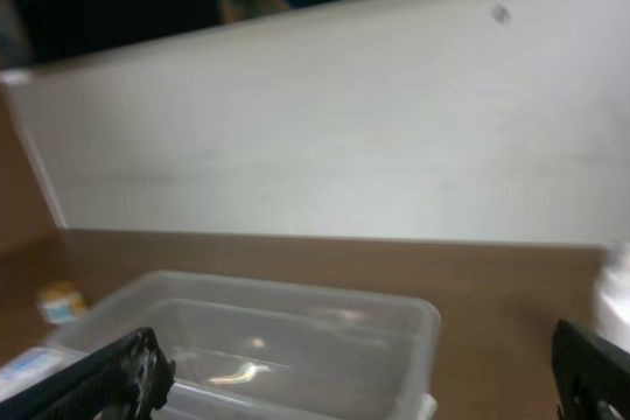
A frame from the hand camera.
[request] When laying out callouts, which side of the white bottle at column 623, row 289, left or right, is farther from the gripper? Return JSON.
[reply] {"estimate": "right"}
[request] For someone being photographed and looking back at this camera, is the white bottle at column 623, row 289 on their right or left? Return JSON.
[reply] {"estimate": "left"}
